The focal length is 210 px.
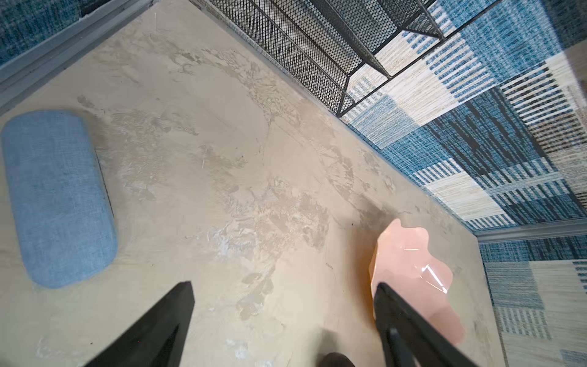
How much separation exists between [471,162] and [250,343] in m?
0.671

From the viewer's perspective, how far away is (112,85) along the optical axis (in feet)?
0.878

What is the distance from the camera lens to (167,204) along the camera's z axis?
25.6 cm

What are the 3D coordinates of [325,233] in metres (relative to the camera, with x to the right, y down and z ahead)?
(0.077, 0.095, 0.374)

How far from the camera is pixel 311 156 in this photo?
0.421m

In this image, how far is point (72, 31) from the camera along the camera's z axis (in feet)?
0.960

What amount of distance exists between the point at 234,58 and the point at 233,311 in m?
0.399

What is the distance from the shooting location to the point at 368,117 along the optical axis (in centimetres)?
53.2

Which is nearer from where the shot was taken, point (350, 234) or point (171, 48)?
point (171, 48)

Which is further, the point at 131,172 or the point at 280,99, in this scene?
the point at 280,99

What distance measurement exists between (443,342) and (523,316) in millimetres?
941

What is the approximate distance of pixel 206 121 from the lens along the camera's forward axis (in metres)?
0.321

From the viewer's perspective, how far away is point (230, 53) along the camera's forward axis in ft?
1.301

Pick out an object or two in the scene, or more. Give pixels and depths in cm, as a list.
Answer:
- blue fabric case [57, 196]: 18.0 cm

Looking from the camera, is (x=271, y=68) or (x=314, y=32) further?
(x=271, y=68)

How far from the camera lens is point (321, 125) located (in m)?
0.472

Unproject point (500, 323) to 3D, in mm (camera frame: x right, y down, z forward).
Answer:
(687, 430, 648)

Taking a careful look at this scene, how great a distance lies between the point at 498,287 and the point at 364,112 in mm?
736
